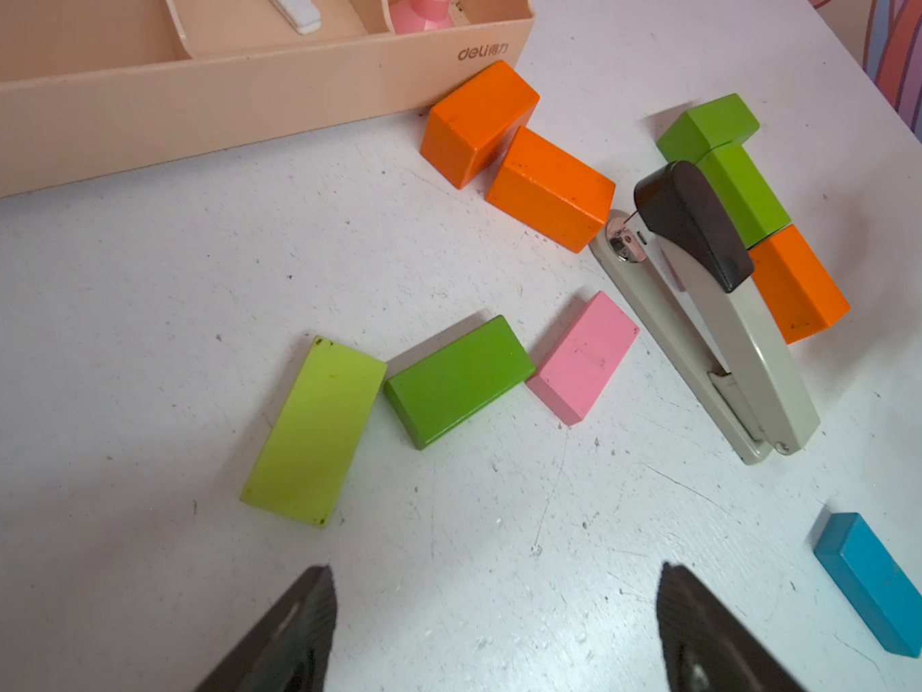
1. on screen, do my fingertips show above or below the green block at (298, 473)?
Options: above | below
below
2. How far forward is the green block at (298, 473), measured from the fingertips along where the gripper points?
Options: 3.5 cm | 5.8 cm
5.8 cm
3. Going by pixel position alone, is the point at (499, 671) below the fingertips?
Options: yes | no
yes
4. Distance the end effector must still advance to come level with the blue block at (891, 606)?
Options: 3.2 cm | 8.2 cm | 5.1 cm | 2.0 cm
8.2 cm
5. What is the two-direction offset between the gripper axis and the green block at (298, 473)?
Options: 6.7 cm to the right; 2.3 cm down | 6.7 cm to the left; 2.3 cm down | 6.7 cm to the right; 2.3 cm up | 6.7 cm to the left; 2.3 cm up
6.7 cm to the left; 2.3 cm down
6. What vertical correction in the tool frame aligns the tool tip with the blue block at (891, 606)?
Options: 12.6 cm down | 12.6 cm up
12.6 cm down
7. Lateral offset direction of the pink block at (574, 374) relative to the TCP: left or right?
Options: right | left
right
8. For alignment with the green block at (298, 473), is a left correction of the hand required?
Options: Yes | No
Yes
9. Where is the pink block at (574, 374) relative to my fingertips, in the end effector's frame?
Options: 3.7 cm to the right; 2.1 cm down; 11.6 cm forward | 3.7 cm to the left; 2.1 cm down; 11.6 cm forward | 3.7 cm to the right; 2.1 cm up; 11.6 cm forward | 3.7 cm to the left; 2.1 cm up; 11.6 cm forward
3.7 cm to the right; 2.1 cm down; 11.6 cm forward
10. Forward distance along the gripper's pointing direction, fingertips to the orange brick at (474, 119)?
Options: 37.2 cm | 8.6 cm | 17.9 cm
17.9 cm
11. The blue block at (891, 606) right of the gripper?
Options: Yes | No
Yes
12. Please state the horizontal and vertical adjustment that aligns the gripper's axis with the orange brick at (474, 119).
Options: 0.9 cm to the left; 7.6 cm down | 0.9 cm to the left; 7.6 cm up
0.9 cm to the left; 7.6 cm up
